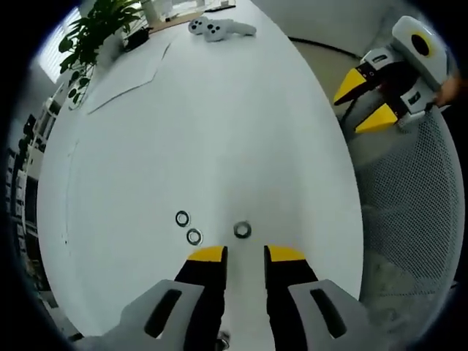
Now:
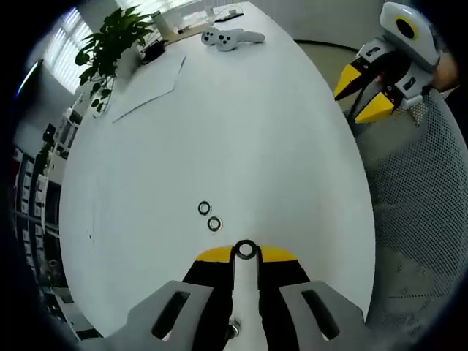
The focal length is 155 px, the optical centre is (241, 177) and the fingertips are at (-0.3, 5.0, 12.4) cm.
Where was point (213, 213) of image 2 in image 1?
[192, 225]
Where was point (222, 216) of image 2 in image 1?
[203, 228]
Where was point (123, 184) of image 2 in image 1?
[97, 185]
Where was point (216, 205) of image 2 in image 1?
[195, 215]
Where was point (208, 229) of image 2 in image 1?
[187, 243]
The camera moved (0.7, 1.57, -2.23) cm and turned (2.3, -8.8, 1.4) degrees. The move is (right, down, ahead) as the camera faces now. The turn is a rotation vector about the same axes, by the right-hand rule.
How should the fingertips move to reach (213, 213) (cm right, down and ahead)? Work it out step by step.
In image 1: (192, 225)
Lens distortion: too large to triangulate
Depth ≈ 19.3 cm
Right of the camera ≈ -3.6 cm
Down from the camera ≈ 4.6 cm
Offset = (right, down, depth) − fingertips = (-3.6, 4.6, 19.3) − (-0.3, 5.0, 12.4) = (-3.3, -0.4, 6.9) cm
If I closed now, would that point be between the fingertips? no
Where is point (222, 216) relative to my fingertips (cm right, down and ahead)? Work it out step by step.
In image 1: (203, 228)
Lens distortion: too large to triangulate
Depth ≈ 19.0 cm
Right of the camera = (x − centre x) × depth / focal length = (222 − 241) × 19.0 / 155 = -2.3 cm
Down from the camera = (y − centre y) × depth / focal length = (216 − 177) × 19.0 / 155 = 4.8 cm
Offset = (right, down, depth) − fingertips = (-2.3, 4.8, 19.0) − (-0.3, 5.0, 12.4) = (-2.0, -0.2, 6.6) cm
If I closed now, would that point be between the fingertips? no
